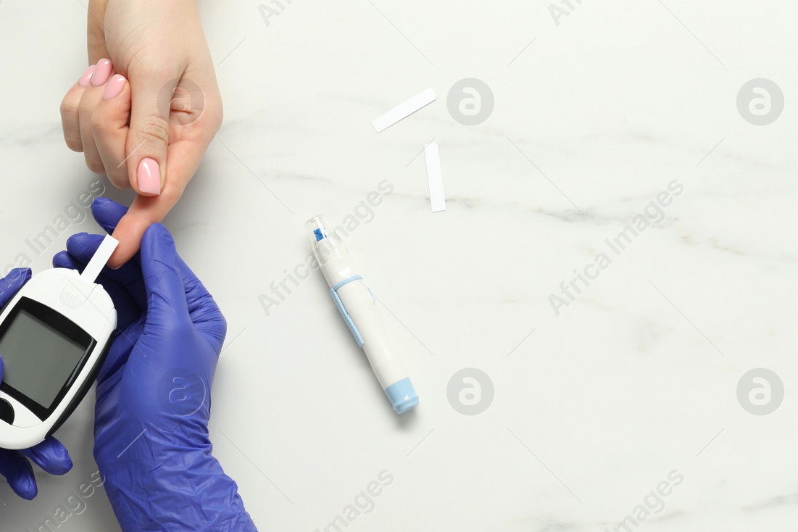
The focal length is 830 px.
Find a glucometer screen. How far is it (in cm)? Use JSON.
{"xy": [40, 351], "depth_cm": 39.7}
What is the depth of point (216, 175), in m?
0.467
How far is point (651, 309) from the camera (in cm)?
45.6
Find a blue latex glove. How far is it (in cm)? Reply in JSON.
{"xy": [161, 415], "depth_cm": 41.6}
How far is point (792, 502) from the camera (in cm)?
44.4
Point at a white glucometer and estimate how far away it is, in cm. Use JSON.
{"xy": [48, 350], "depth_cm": 39.7}
